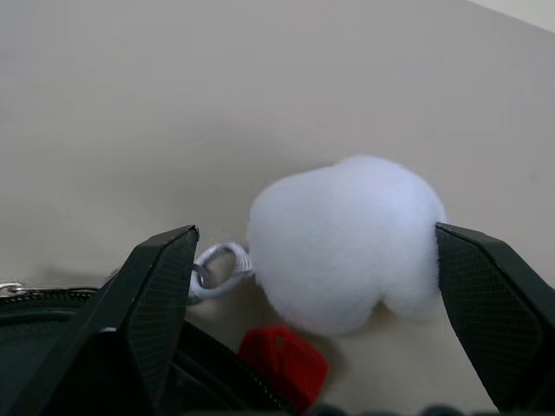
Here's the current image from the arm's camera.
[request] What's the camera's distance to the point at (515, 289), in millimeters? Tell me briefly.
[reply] The range from the camera to the point at (515, 289) is 64 mm.
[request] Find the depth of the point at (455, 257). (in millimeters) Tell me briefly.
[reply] Relative to the camera, the point at (455, 257) sits at a depth of 84 mm.
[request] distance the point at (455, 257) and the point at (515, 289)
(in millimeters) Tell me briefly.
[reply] A string stretched from the point at (455, 257) to the point at (515, 289) would measure 20 mm.
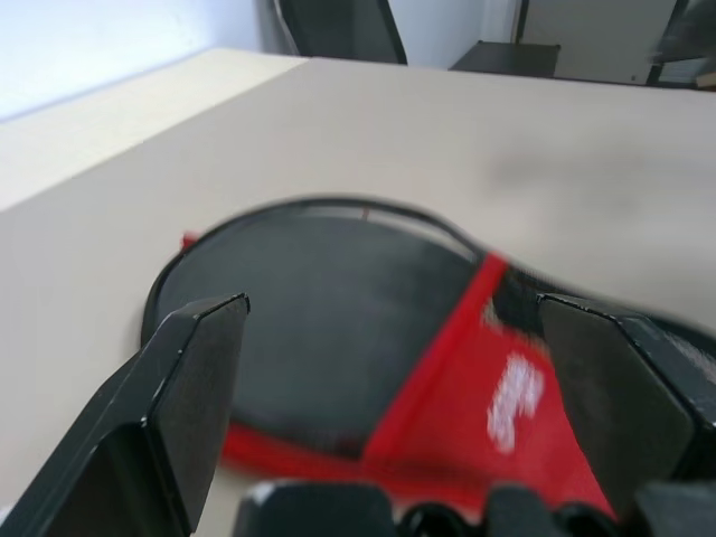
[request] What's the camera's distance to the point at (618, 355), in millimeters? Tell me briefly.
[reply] The range from the camera to the point at (618, 355) is 73 mm.
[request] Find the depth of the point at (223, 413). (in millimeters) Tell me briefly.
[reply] Relative to the camera, the point at (223, 413) sits at a depth of 84 mm.
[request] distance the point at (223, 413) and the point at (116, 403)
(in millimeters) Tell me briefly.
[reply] A string stretched from the point at (223, 413) to the point at (116, 403) would measure 26 mm.
